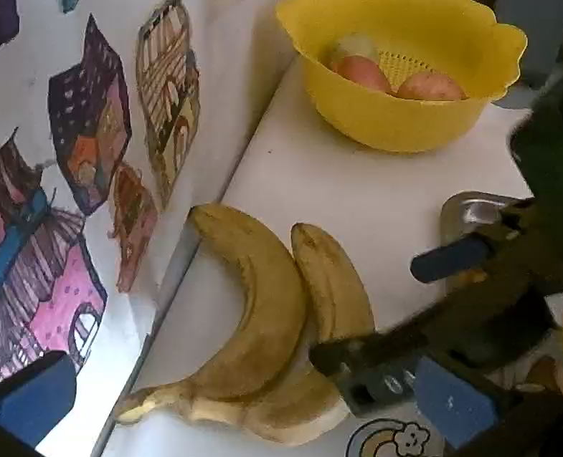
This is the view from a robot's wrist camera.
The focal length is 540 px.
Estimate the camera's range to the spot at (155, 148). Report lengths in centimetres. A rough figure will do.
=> 26
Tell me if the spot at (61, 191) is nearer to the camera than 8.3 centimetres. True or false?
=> False.
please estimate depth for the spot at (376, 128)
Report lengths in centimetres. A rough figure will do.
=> 42
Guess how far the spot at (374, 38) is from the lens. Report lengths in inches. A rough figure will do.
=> 20
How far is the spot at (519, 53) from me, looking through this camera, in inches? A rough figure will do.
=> 16
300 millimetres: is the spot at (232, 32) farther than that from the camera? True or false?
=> True.
